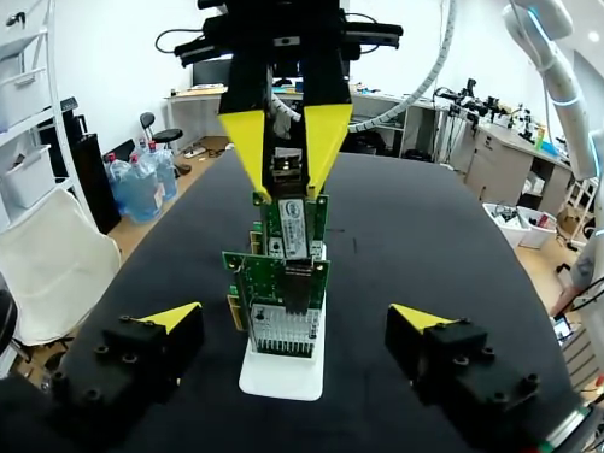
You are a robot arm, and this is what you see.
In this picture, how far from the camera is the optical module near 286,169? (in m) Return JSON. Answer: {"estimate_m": 0.113}
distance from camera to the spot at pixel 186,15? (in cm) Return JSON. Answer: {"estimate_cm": 206.9}
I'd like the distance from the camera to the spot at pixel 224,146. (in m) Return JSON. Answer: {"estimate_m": 2.929}
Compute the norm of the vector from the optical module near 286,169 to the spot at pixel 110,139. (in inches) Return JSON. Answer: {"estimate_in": 96.4}
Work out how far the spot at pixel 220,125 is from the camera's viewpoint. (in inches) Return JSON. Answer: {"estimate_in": 121.8}
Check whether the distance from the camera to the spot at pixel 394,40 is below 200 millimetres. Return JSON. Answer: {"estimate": true}
